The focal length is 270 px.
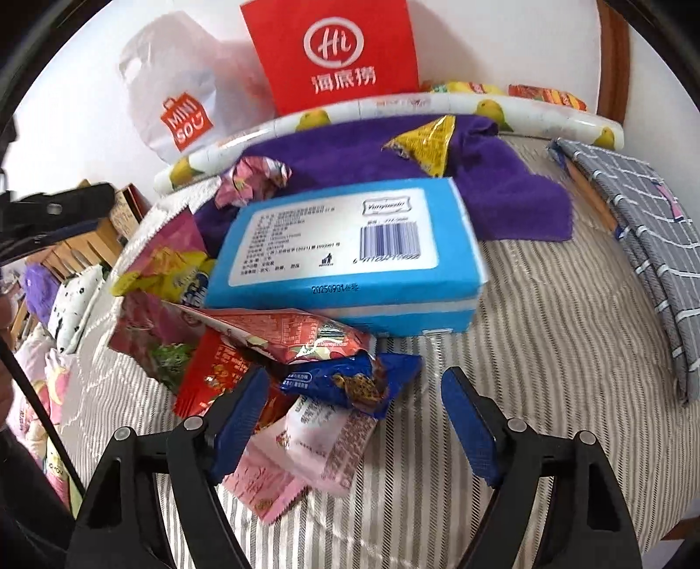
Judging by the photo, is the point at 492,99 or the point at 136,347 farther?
the point at 492,99

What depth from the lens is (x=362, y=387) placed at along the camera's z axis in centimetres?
12.7

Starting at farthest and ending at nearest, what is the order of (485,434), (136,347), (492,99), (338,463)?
(492,99) > (136,347) > (338,463) > (485,434)

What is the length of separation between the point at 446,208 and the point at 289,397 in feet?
0.442

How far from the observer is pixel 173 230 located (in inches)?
7.26

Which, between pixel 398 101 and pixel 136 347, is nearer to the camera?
pixel 136 347

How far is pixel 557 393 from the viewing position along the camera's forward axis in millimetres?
124

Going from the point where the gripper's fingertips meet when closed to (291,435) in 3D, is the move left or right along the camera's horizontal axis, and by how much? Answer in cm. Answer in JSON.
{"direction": "left", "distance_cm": 3.3}

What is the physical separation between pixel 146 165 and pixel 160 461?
2.644 ft

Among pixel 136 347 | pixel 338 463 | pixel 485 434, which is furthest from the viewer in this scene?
pixel 136 347

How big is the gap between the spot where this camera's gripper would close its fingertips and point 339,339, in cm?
1.9

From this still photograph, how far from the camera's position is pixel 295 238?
0.490 feet

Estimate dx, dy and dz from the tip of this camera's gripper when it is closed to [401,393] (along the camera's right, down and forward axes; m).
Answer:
(0.025, 0.018, 0.018)

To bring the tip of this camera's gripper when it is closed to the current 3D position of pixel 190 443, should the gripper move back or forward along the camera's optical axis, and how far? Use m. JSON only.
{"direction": "back", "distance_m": 0.071}

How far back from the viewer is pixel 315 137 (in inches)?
12.59

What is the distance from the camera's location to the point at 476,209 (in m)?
0.180

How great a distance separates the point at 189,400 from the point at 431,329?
0.144 meters

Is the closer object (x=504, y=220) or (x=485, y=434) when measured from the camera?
(x=485, y=434)

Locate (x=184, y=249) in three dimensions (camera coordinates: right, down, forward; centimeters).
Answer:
(-13.6, -3.9, 18.1)

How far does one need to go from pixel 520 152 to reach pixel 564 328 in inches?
10.56

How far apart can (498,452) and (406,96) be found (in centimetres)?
39.4

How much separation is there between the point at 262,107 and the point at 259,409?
0.463 meters

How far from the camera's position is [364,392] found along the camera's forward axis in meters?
0.126

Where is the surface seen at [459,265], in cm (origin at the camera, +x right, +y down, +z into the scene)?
(4.9, -1.5, 12.2)

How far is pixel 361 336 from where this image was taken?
5.57 inches

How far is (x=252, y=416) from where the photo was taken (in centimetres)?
8.7

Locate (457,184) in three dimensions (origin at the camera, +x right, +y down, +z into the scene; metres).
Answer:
(0.099, -0.110, 0.232)
